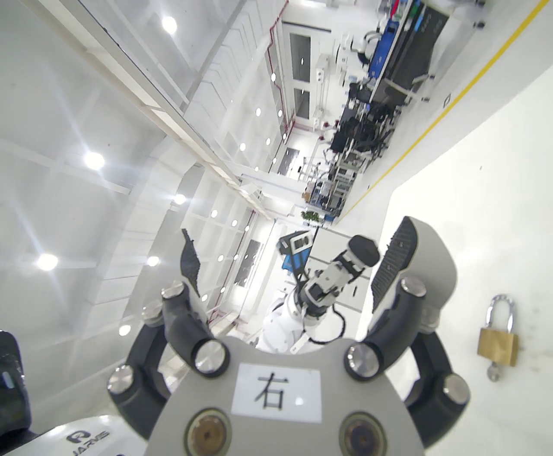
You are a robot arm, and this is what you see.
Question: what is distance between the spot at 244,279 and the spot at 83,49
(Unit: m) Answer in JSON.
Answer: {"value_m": 7.14}

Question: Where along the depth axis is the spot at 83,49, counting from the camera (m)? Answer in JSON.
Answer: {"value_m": 1.93}

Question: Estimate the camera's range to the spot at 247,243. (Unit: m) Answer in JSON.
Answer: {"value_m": 8.07}

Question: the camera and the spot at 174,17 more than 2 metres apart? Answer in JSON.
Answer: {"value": true}

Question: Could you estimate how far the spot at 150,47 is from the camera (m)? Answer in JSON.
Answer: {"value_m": 3.12}

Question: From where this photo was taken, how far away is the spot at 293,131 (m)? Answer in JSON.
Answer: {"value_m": 8.14}

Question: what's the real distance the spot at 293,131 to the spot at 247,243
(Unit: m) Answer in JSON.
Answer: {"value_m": 4.79}

